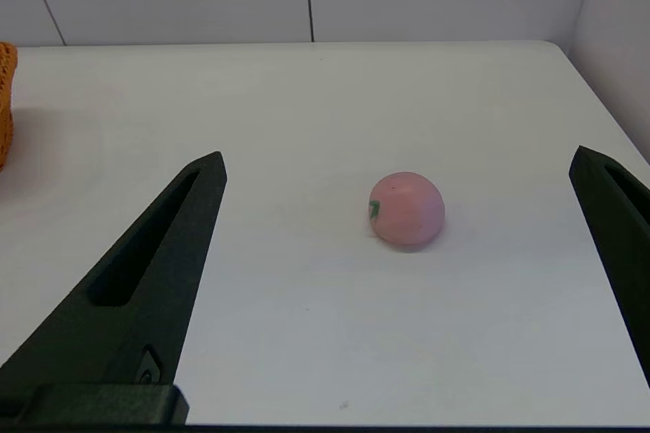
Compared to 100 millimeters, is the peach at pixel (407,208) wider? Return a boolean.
false
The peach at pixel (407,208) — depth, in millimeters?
390
